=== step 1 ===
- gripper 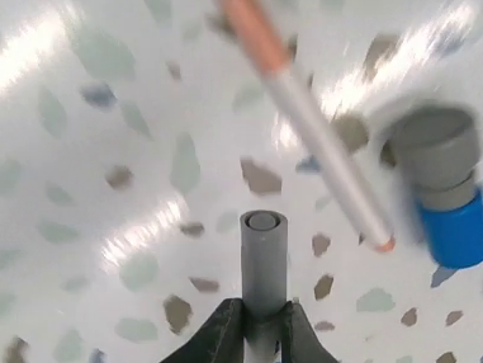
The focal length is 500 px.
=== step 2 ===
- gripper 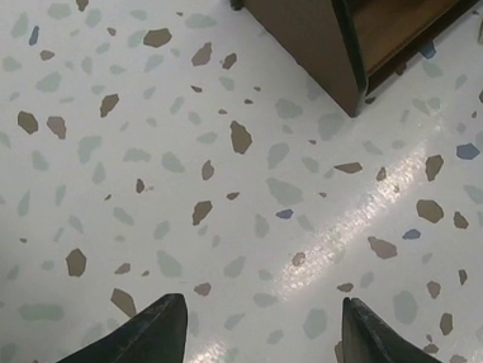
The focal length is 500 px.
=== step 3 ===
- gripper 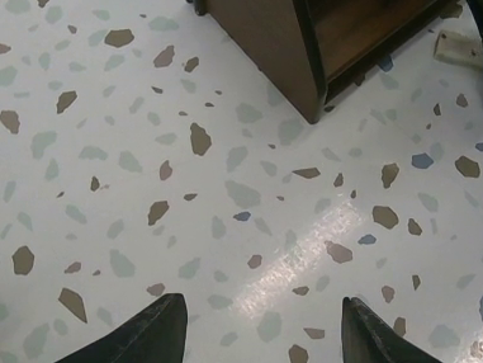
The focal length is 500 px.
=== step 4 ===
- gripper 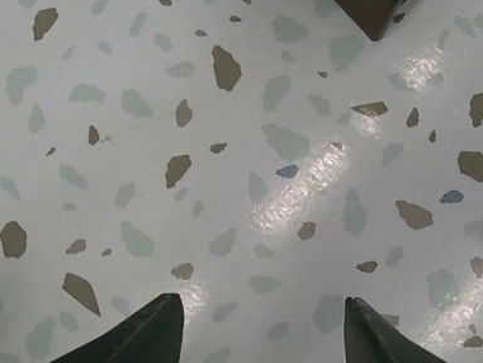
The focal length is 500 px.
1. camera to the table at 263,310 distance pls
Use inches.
9.6
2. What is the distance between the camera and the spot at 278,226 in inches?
9.9
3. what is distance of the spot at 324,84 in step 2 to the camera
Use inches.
13.7
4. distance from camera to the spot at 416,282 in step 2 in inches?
12.1
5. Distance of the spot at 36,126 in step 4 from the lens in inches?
10.7
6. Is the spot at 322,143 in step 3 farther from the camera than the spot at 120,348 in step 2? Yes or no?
yes
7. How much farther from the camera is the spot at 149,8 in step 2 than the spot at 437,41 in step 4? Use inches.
5.3
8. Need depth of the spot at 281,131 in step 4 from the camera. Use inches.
10.2
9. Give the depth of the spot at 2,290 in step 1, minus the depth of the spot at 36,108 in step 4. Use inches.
-2.4
